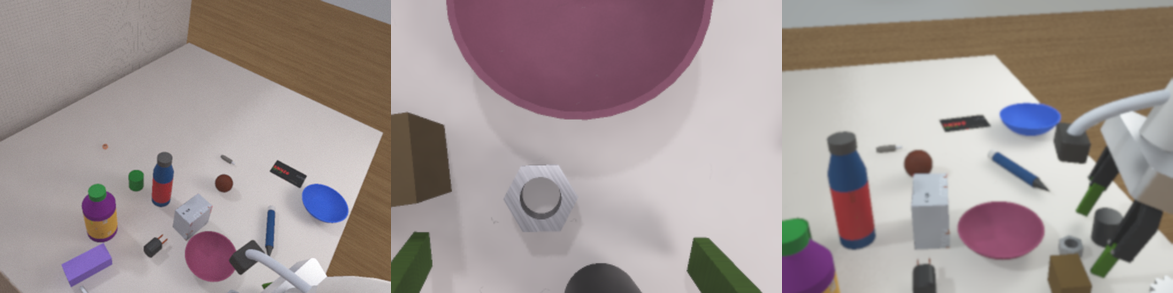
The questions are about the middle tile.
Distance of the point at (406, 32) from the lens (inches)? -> 4.7
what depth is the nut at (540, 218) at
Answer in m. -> 0.114
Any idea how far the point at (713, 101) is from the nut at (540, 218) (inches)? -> 3.6
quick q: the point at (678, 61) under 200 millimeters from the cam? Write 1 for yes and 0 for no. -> 1
